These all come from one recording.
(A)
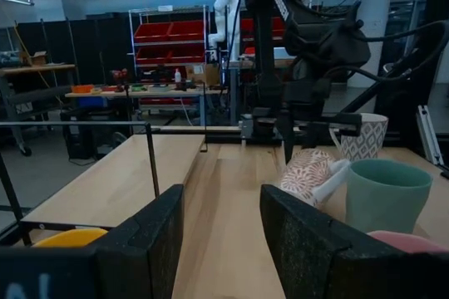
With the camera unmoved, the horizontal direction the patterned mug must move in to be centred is left.
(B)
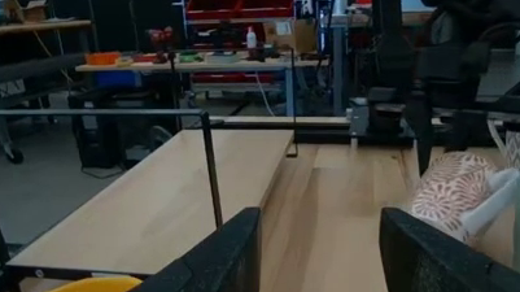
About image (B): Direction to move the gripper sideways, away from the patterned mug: left.
